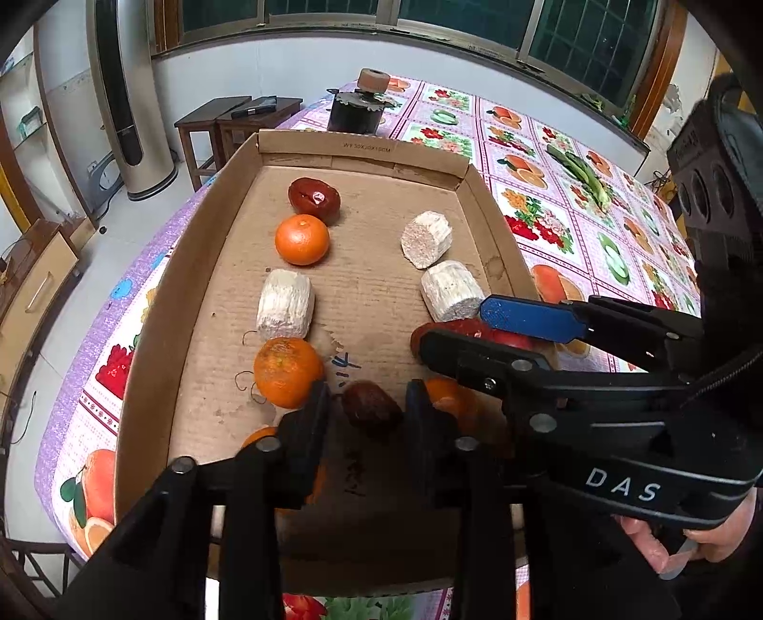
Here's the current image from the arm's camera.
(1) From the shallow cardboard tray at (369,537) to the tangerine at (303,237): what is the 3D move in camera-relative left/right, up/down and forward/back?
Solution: 3.8 cm left; 14.8 cm up; 5.8 cm forward
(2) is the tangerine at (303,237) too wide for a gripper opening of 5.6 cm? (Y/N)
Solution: N
